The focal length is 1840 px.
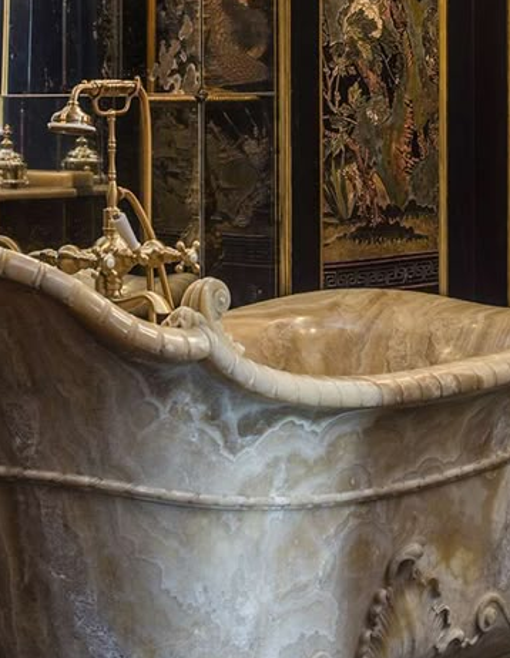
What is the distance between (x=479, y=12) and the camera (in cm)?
457

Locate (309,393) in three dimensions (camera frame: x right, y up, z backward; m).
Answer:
(0.08, -0.10, -2.76)

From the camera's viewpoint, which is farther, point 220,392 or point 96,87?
point 96,87

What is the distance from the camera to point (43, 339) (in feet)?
8.34

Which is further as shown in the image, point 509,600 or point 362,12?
point 362,12

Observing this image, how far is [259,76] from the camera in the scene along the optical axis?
4.02 metres

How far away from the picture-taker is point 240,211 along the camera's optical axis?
13.1 ft

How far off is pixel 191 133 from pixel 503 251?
3.59ft

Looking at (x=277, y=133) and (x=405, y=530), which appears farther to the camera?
(x=277, y=133)

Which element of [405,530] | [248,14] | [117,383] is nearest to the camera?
[117,383]

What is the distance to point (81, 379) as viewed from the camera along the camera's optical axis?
2581 mm

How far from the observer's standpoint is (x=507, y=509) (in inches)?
130

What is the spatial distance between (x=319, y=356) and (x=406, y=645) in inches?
30.4

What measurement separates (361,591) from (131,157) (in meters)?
1.14

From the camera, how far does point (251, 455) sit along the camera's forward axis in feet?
9.13

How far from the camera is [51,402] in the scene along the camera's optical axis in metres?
2.60

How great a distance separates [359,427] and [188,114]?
1.12 metres

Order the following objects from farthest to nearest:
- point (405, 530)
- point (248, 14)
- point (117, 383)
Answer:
1. point (248, 14)
2. point (405, 530)
3. point (117, 383)

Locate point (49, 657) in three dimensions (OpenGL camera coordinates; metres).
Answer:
(-0.30, -0.48, -2.68)

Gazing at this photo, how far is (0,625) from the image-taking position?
2.68 meters

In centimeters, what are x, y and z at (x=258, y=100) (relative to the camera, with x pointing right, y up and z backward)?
(1, 50, -403)

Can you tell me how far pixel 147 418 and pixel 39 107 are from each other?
1008mm

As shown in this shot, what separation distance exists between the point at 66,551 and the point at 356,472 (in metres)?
0.55
